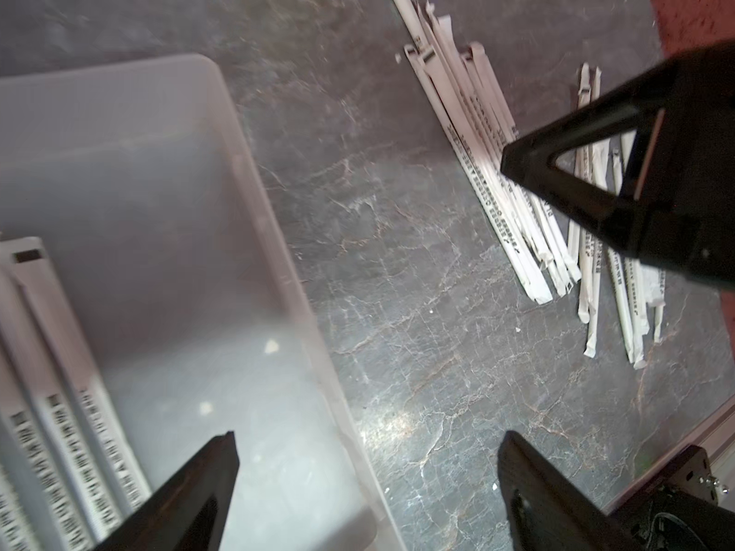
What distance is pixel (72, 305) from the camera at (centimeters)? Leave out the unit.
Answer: 16.3
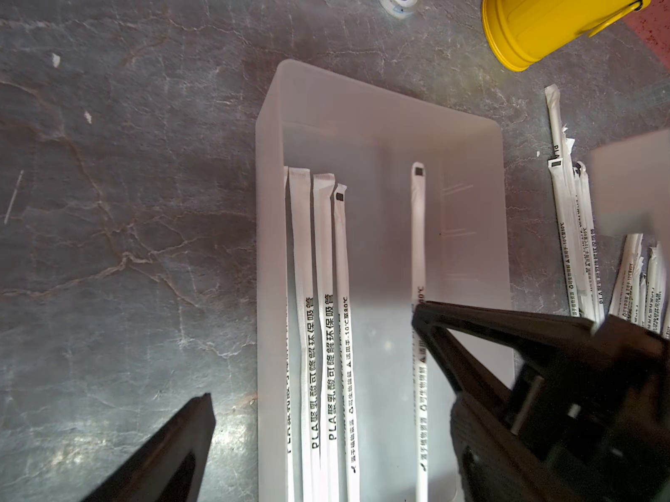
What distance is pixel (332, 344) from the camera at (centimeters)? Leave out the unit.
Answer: 19.3
